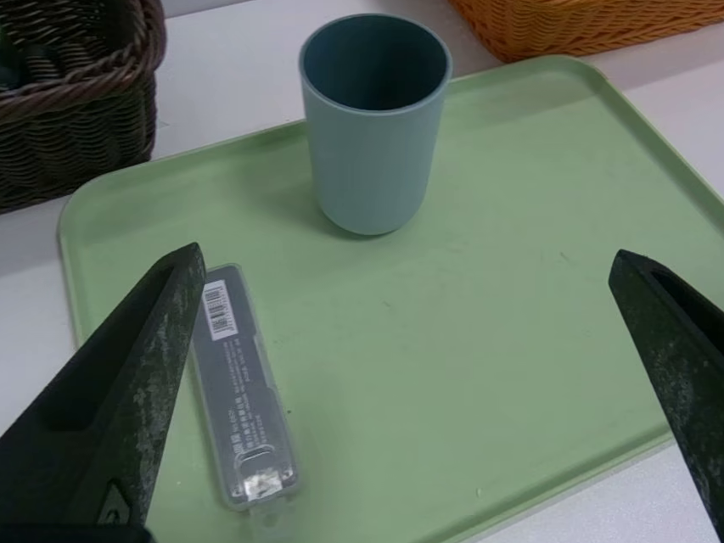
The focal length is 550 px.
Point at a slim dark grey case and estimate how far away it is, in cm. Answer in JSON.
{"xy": [242, 389], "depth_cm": 26.4}
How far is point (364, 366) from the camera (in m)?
0.29
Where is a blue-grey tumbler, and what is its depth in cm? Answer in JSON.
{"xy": [373, 124], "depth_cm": 24.0}
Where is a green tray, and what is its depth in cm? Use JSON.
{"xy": [501, 371], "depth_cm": 28.8}
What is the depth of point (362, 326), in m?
0.30
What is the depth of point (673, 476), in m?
0.26
